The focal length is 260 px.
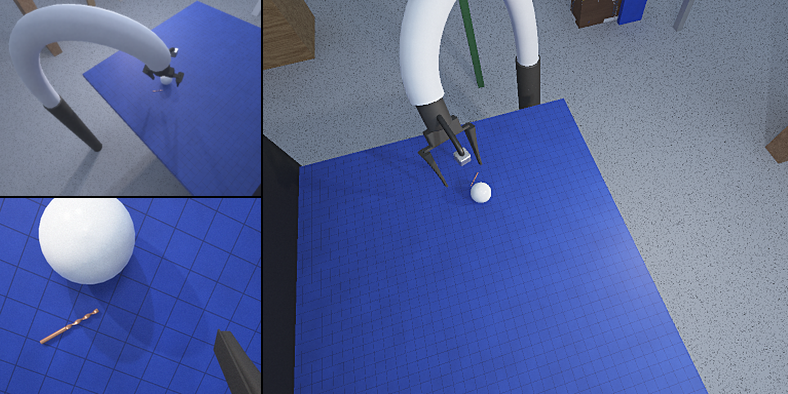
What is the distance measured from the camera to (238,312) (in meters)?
0.20

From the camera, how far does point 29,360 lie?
195mm

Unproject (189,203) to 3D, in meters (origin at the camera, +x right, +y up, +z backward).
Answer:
(0.043, 0.067, -0.187)

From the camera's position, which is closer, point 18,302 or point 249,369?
point 249,369

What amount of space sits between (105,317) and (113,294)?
0.02 m

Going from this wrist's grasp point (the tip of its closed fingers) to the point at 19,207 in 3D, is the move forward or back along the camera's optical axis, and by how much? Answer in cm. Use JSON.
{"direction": "forward", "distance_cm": 5.4}

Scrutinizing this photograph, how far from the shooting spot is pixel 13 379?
19.6 cm

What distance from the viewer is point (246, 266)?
198 millimetres

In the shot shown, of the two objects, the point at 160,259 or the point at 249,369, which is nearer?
the point at 249,369

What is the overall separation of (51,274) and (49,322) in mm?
36

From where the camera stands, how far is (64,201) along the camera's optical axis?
0.438 feet

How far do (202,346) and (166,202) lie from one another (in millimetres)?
113

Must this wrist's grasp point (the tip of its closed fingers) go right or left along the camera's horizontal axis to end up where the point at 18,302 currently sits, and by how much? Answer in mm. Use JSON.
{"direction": "left", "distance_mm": 70}

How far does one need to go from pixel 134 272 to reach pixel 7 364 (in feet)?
0.39

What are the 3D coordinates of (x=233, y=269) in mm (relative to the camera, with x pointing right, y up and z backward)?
(79, 20, -197)

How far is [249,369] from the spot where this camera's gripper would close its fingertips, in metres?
0.06

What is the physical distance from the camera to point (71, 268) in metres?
0.14

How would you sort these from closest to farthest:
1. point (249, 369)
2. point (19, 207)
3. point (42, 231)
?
1. point (249, 369)
2. point (42, 231)
3. point (19, 207)

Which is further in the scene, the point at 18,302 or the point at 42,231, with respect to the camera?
the point at 18,302

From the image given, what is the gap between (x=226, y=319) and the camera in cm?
20.3

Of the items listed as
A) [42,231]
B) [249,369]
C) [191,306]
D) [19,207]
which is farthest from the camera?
[191,306]

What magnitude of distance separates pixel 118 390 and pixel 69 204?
0.14 m

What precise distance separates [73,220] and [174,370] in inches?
5.47

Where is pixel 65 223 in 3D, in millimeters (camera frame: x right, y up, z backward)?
(-33, 36, -130)

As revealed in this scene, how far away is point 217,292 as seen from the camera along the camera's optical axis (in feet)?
0.65

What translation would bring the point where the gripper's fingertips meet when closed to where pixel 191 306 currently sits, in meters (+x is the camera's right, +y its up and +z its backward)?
(0.058, 0.013, -0.075)

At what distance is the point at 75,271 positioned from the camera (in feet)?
0.46
